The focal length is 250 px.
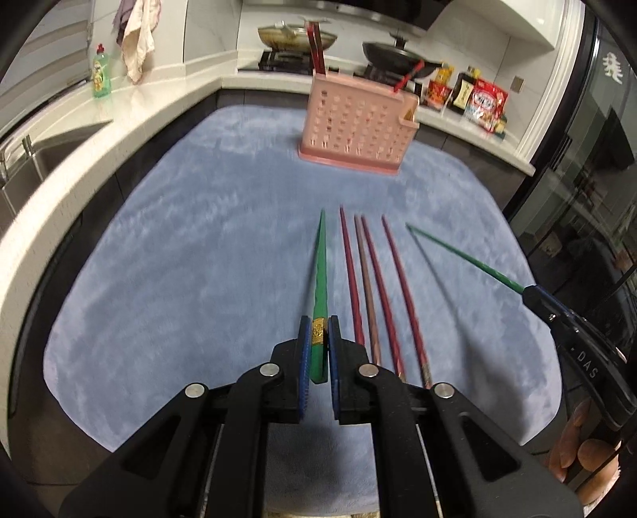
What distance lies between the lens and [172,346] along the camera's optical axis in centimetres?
17.1

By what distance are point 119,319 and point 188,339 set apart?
0.259 ft

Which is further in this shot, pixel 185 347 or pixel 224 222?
pixel 224 222

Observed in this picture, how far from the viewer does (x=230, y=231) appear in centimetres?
25.8

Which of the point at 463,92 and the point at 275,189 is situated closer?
the point at 275,189

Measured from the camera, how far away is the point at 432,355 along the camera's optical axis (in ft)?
0.703

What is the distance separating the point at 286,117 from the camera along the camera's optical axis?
0.498 meters

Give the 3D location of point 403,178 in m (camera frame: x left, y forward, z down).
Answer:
(-0.154, 0.414, -0.146)

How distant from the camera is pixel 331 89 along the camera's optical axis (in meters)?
0.290

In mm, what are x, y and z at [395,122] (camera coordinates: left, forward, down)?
(-122, 333, -215)

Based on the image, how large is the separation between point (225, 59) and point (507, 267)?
1263mm

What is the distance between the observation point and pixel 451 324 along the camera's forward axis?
0.789 ft

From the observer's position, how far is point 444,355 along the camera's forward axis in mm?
216

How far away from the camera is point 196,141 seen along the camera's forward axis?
1.221ft

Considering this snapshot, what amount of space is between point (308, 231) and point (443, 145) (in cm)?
77.4

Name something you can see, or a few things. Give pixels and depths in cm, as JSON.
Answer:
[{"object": "pink perforated plastic holder", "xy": [356, 127], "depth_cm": 34.1}, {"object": "blue fuzzy bench cover", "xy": [179, 259], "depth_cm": 22.2}]

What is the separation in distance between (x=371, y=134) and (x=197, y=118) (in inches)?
18.96

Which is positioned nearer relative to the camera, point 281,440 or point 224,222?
point 281,440
